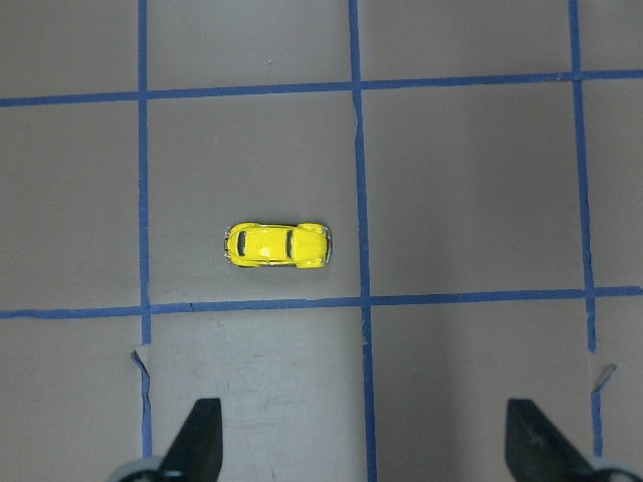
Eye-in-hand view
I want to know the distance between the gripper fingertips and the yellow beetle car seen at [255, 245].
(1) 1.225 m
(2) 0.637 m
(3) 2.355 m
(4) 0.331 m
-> (4) 0.331 m
